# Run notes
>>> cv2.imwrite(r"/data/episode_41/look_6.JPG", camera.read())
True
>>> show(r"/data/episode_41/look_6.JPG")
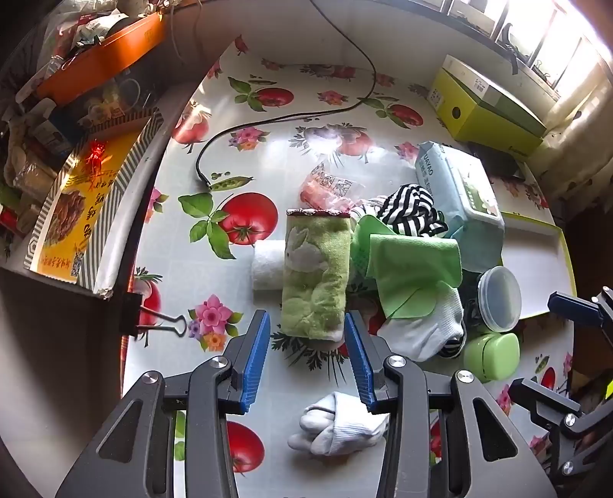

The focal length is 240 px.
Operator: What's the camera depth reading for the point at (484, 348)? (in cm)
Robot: 17.5 cm
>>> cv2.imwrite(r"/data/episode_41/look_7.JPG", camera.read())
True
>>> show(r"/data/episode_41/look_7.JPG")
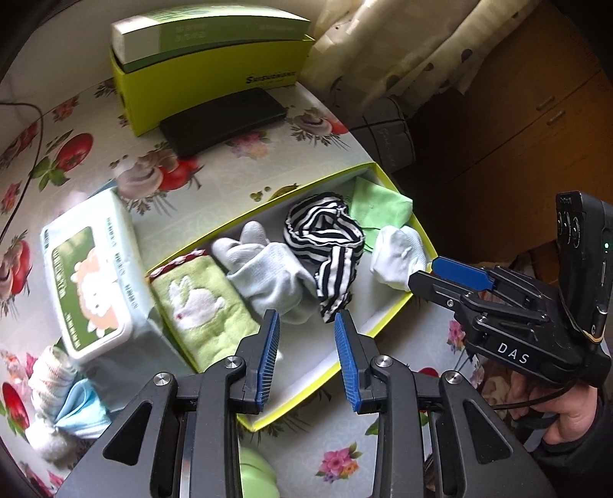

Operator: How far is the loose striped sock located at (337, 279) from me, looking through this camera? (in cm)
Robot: 18.0 cm
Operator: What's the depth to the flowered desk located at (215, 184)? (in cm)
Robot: 23.0 cm
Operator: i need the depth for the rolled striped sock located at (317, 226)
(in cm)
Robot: 22.3 cm
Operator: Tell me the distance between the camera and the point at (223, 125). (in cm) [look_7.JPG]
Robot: 24.5 cm
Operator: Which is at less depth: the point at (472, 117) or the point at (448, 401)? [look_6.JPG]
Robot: The point at (448, 401)
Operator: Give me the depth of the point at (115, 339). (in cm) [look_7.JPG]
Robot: 10.7 cm
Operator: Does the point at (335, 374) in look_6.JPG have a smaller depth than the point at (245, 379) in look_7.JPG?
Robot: Nope
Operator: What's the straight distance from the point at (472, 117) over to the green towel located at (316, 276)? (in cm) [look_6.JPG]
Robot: 40.6 cm
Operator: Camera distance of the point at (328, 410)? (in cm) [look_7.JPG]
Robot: 20.3 cm
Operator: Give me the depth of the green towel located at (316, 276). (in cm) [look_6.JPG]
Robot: 19.2 cm
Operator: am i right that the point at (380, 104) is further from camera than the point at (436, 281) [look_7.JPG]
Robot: Yep
